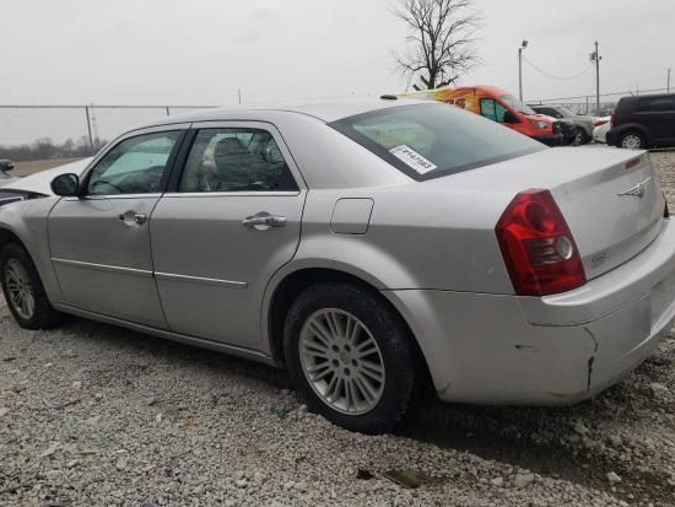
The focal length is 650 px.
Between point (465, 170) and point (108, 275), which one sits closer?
point (465, 170)

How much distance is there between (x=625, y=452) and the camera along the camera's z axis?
269 centimetres

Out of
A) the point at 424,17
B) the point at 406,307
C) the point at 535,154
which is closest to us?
the point at 406,307

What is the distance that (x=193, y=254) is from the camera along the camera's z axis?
3.37 meters

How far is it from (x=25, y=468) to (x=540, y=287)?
2289 mm

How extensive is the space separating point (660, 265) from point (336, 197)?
1.37 metres

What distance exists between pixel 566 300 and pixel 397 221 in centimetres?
70

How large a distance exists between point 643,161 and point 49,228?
3595mm

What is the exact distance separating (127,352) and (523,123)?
14962mm

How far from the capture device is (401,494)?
2500mm

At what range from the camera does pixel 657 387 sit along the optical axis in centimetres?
320

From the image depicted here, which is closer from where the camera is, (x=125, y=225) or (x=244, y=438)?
(x=244, y=438)

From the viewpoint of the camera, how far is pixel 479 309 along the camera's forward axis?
2.46 metres

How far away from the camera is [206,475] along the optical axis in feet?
8.85

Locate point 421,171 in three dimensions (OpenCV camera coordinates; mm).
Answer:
(365, -358, 2852)

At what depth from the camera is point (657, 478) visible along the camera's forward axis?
8.23 ft

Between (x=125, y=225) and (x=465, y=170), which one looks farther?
(x=125, y=225)

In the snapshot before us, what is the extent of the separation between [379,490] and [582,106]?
142 feet

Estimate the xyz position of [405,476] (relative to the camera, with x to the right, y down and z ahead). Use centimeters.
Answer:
(27, 89, 262)

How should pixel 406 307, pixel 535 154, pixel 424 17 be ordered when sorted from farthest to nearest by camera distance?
pixel 424 17 → pixel 535 154 → pixel 406 307

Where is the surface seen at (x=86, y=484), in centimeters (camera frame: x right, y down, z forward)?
(-104, 96, 268)

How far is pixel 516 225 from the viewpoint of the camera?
236 centimetres

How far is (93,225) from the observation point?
13.0 ft
